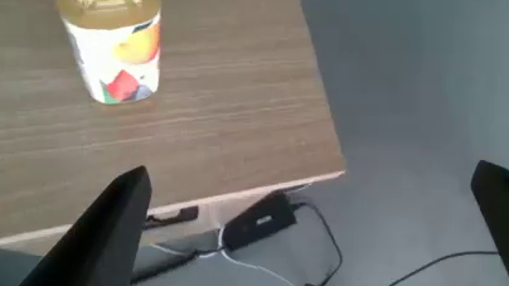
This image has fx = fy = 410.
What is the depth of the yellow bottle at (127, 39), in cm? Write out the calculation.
Physical size ≈ 5.4 cm
Edges: (69, 39), (160, 39)
Apparent size = 160 - 69 = 91 px
Depth = focal length · physical size / apparent size = 410 · 5.4 / 91 = 24.3 cm
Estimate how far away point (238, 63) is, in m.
0.401
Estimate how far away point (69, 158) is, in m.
0.343
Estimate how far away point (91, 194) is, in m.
0.345
